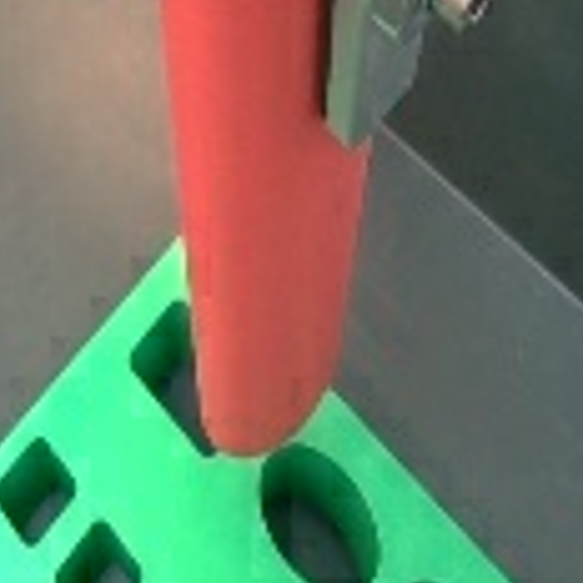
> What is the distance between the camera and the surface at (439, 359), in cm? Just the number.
42.6
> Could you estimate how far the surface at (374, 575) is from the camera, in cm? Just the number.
33.9
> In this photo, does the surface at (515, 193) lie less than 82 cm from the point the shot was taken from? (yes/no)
Yes
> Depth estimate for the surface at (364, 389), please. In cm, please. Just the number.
41.5
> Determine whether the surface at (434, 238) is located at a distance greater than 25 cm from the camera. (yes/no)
Yes
